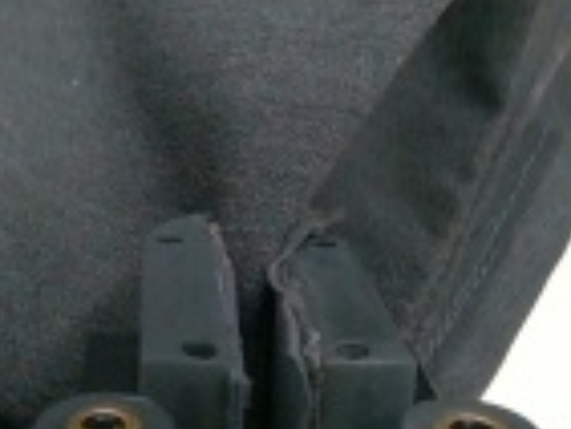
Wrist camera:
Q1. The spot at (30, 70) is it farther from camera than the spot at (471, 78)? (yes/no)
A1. No

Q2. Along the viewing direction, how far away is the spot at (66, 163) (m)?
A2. 0.129 m

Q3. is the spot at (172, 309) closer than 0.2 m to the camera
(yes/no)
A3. Yes

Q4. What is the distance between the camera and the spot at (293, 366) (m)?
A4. 0.086 m

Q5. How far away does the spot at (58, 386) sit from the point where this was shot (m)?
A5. 0.114 m

